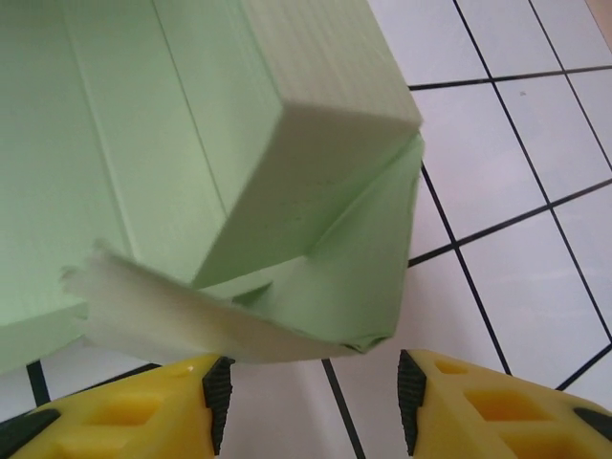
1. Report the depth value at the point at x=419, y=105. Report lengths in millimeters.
234 millimeters
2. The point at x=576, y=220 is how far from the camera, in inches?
11 inches
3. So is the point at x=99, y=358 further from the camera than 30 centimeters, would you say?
No
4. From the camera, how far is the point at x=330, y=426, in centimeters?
16 centimeters
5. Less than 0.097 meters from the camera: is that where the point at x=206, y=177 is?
No
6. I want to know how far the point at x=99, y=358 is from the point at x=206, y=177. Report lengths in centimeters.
8 centimeters
